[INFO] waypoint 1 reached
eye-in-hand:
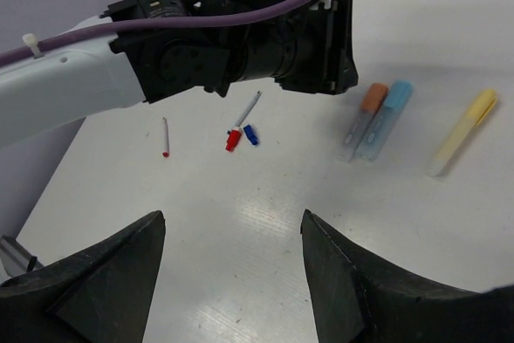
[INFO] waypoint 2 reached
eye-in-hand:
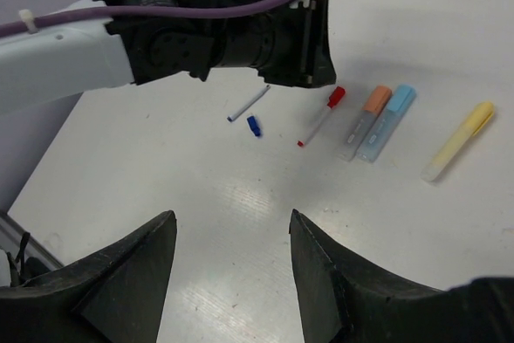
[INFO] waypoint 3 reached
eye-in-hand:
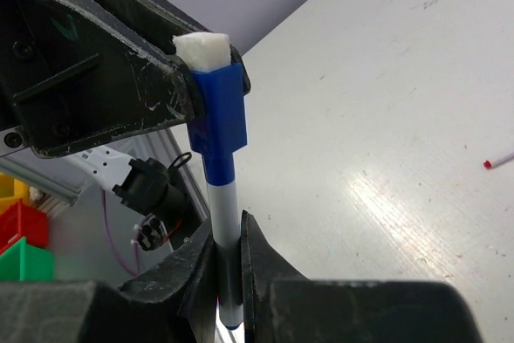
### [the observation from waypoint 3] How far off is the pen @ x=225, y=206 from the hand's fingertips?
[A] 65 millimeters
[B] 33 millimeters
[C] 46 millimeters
C

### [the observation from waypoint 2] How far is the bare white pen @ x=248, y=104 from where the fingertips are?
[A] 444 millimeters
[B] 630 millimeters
A

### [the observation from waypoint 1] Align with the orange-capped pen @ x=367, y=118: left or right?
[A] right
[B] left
A

